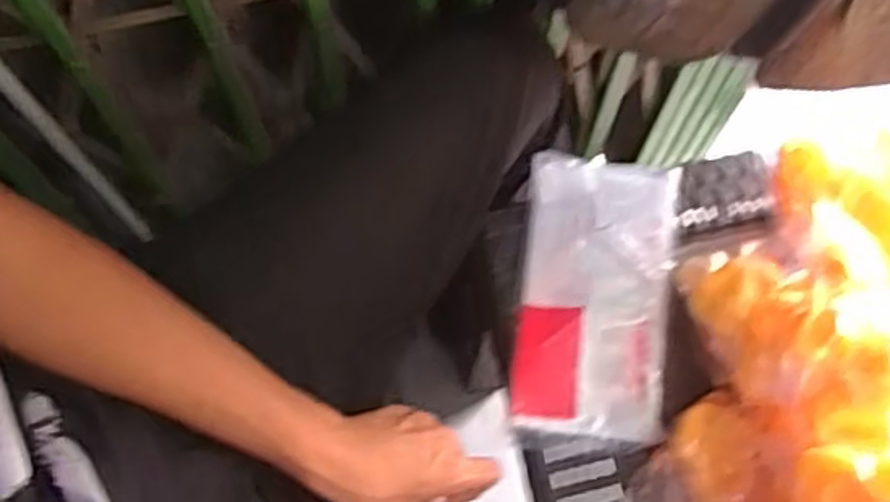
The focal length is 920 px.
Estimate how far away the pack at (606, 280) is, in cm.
67.7
